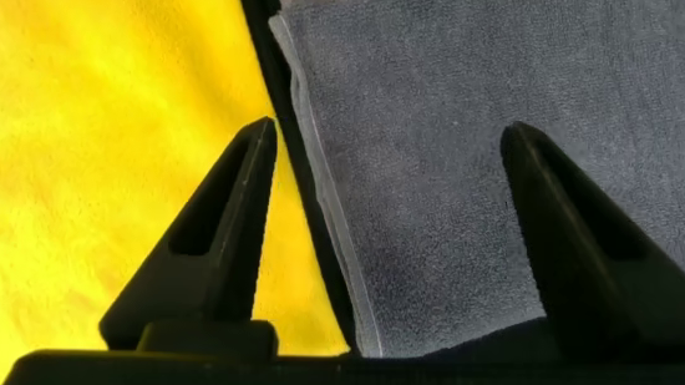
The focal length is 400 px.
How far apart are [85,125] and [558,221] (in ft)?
0.600

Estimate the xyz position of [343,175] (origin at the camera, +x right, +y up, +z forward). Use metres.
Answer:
(0.000, 0.008, 0.172)

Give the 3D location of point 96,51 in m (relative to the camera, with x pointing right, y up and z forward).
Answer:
(-0.105, 0.060, 0.169)

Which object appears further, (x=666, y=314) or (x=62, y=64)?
(x=62, y=64)

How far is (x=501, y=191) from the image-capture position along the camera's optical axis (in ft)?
0.584

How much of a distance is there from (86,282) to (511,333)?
7.64 inches

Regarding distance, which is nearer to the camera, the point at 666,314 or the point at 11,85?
the point at 666,314

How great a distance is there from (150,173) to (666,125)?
233mm

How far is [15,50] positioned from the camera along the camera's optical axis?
16.6 centimetres

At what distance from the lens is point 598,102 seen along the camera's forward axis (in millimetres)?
177

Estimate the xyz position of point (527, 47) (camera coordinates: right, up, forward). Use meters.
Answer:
(0.080, 0.063, 0.172)

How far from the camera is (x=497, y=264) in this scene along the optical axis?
0.179m

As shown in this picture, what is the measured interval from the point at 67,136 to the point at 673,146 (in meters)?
0.271

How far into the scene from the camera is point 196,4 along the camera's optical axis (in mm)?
171

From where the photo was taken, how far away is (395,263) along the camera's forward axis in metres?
0.175

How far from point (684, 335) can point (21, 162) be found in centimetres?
22.5

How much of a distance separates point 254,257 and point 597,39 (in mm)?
174

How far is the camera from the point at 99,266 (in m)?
0.175

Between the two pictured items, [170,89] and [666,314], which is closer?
[666,314]

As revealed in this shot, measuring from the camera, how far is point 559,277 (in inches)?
3.81

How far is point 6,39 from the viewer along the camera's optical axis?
16.6 centimetres
